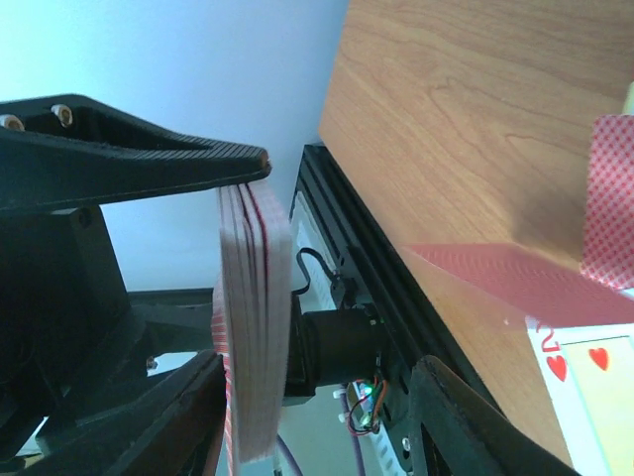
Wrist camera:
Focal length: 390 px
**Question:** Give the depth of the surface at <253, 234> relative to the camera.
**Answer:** 7.3 centimeters

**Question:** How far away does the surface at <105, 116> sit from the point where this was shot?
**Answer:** 12.2 centimeters

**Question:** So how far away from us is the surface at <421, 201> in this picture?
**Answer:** 28.7 centimeters

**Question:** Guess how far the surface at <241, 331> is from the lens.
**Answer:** 7.8 centimeters

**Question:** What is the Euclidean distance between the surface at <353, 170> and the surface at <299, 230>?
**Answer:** 18.8 centimeters

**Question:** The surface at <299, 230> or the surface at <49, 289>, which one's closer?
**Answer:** The surface at <49, 289>

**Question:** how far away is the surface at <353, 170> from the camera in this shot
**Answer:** 39.3 centimeters

